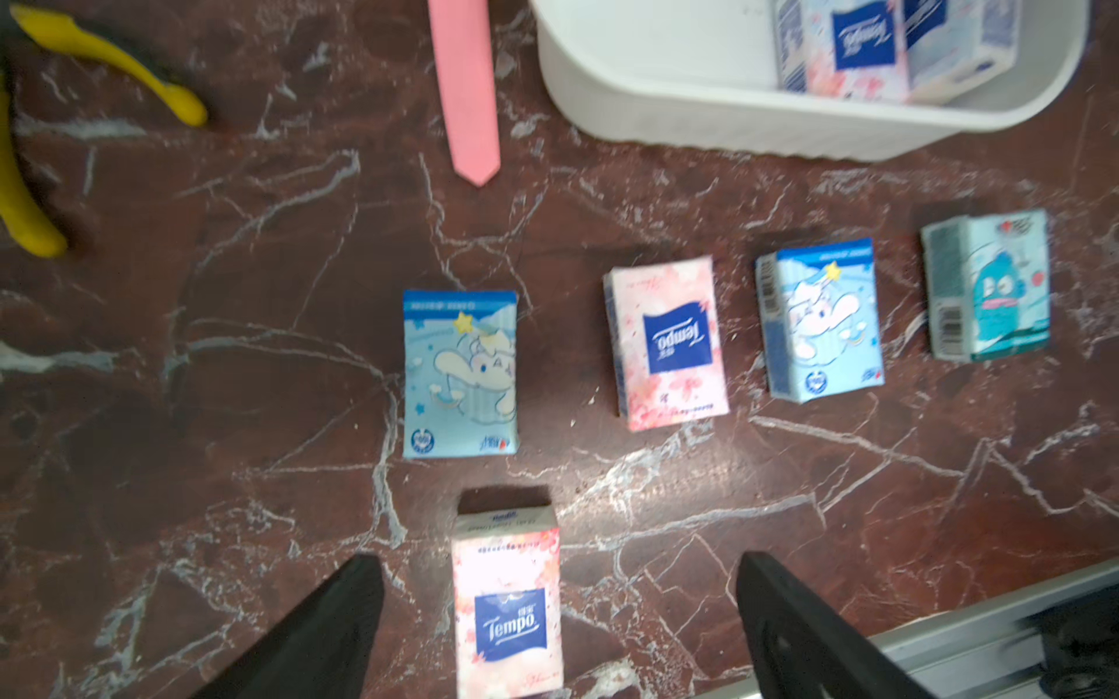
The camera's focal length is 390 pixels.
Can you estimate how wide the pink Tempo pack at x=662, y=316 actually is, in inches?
2.1 inches.
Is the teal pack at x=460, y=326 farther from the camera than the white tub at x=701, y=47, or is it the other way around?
The white tub.
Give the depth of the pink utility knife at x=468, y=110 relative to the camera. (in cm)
19.6 centimetres.
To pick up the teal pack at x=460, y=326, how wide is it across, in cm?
5.0 centimetres.
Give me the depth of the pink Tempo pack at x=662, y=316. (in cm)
18.8 centimetres.
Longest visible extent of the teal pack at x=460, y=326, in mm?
71 millimetres.
